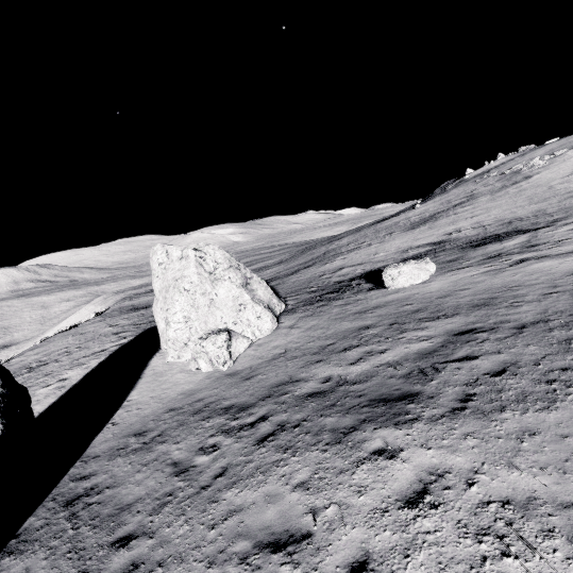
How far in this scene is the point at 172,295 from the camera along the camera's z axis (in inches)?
606

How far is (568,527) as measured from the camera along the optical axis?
4485 millimetres

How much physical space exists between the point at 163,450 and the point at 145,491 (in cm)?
162

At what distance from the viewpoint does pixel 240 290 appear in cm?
1677

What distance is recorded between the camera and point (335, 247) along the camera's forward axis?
47.0 metres

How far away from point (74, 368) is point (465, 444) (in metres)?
27.4

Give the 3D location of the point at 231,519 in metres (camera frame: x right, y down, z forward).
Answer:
(-1.10, 4.60, 6.52)

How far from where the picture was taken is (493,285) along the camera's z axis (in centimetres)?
1450

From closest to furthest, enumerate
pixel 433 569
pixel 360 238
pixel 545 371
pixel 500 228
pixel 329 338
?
1. pixel 433 569
2. pixel 545 371
3. pixel 329 338
4. pixel 500 228
5. pixel 360 238

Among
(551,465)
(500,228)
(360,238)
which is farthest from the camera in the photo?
(360,238)

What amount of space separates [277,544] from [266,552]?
223 millimetres

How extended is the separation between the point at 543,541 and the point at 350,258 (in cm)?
2959

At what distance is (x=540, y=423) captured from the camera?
20.5 ft

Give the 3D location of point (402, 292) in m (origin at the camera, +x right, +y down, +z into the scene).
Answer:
(5.73, 0.36, 17.17)

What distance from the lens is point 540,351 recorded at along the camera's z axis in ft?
28.3

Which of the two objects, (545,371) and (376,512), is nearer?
(376,512)

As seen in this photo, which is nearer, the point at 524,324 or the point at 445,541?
the point at 445,541

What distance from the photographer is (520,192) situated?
122ft

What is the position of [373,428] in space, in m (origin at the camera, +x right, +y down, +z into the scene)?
(1.86, 3.08, 7.29)

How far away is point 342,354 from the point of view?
12019 mm

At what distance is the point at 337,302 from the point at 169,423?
35.9 feet

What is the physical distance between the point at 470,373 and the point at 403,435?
2800mm

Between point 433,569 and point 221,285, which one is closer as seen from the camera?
point 433,569
